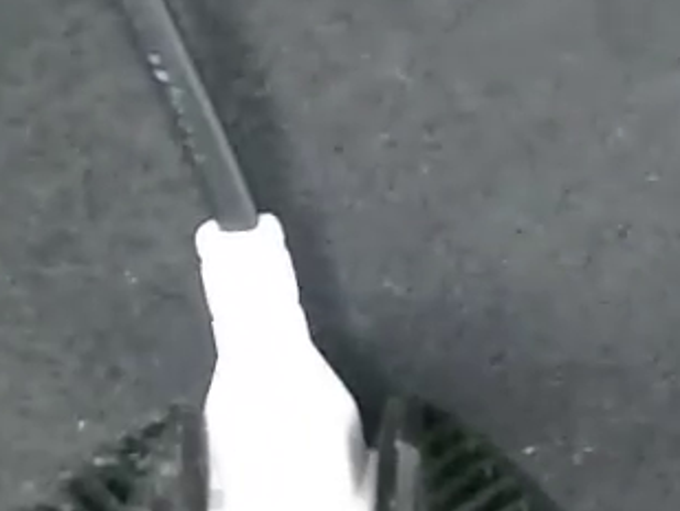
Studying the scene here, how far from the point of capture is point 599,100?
0.108 meters

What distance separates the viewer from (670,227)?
0.376 feet

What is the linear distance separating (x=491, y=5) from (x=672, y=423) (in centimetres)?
5.7

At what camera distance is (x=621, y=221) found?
0.114 metres

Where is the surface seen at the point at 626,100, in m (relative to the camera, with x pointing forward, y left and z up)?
(0.108, -0.030, 0.016)

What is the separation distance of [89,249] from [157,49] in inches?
1.00

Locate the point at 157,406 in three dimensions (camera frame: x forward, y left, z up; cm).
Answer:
(12.4, 2.3, -1.9)

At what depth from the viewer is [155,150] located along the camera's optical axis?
110 mm

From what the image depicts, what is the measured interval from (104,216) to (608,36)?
2.26 inches

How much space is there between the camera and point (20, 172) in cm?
11.0

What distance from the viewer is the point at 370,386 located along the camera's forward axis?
122 millimetres

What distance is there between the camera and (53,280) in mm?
116

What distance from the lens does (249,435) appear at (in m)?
0.119

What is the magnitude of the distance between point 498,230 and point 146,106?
0.041 m

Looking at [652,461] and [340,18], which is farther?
[652,461]

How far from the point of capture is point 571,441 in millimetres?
127

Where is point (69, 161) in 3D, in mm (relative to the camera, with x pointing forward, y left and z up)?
(110, 30, 10)

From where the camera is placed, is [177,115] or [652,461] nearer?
[177,115]

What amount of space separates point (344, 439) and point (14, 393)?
4.2cm
